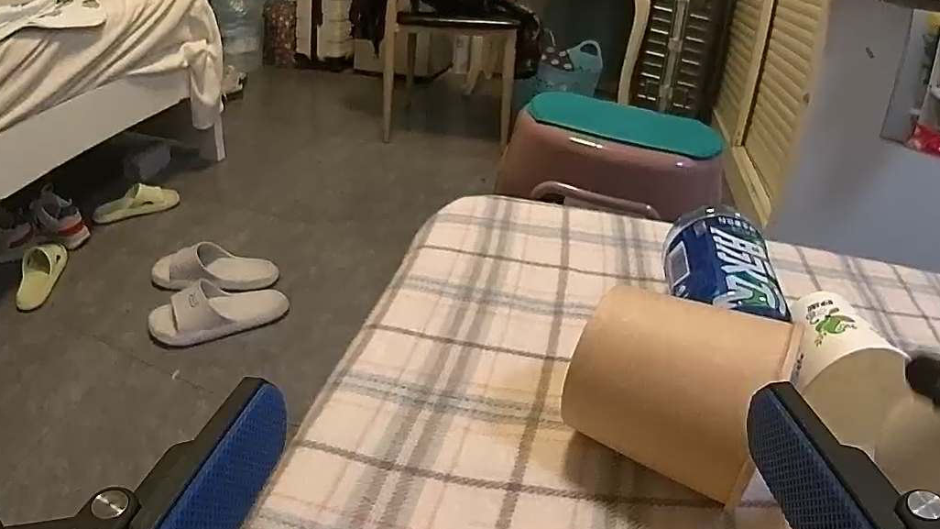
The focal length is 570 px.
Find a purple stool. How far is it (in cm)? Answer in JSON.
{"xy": [639, 161], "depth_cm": 77.0}
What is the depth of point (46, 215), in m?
1.069
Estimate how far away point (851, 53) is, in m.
1.062
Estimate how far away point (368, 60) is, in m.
2.629
